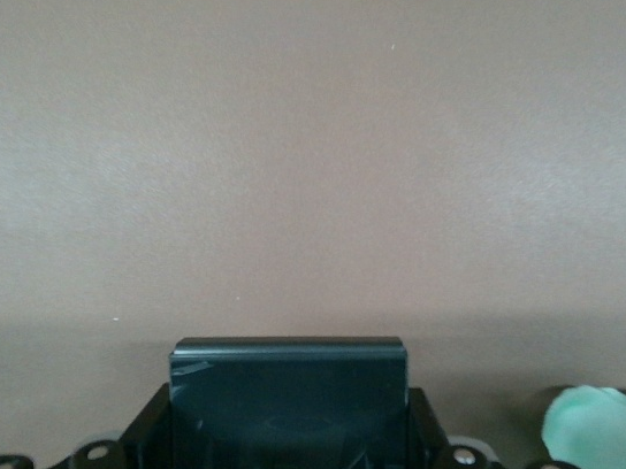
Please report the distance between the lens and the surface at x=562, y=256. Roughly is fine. ~19 cm.
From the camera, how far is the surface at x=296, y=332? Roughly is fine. ~19 cm.
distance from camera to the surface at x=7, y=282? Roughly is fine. ~19 cm.
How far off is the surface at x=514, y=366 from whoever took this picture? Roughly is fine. ~19 cm.
